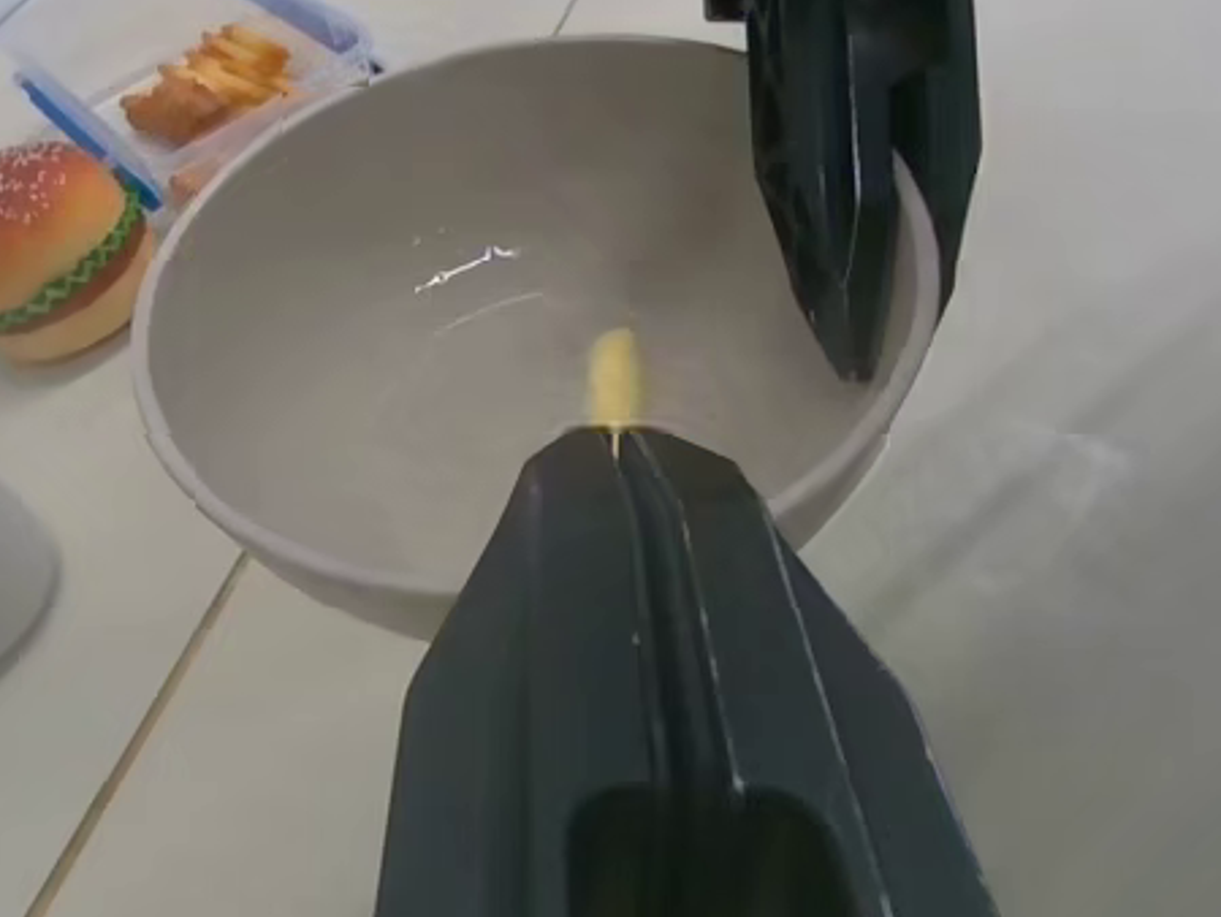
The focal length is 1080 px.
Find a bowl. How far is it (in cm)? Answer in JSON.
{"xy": [354, 392], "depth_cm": 20.3}
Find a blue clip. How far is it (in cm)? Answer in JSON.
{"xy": [297, 6], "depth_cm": 55.8}
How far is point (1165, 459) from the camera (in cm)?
33.5
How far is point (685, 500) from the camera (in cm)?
7.4
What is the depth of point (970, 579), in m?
0.32
